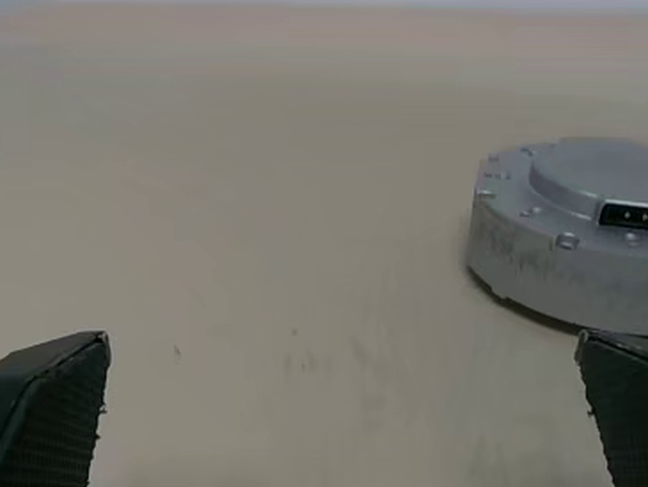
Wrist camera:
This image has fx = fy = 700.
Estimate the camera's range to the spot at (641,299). 201mm.
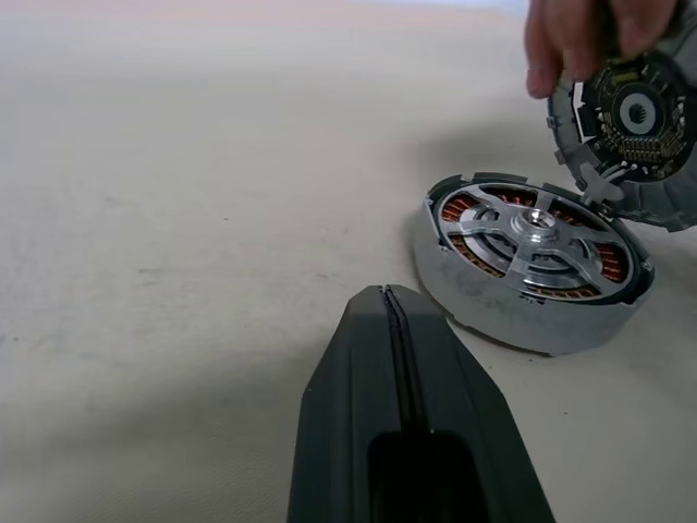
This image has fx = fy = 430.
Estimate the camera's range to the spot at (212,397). 130mm.
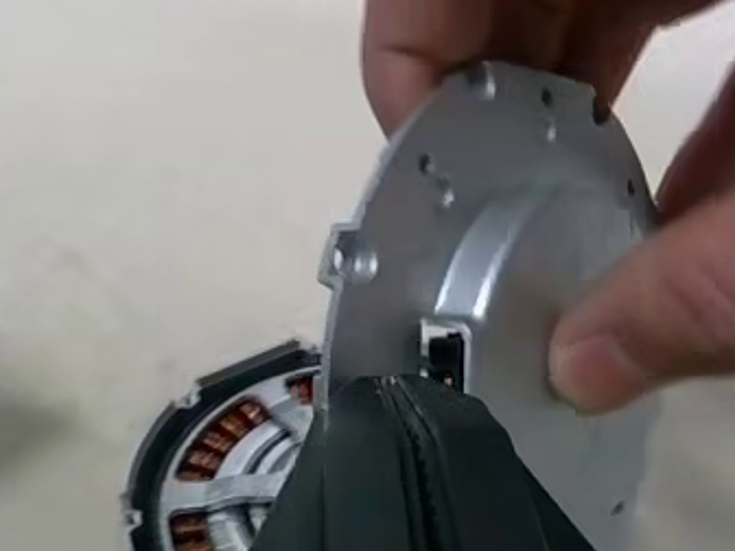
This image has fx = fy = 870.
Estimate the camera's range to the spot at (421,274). 112mm.
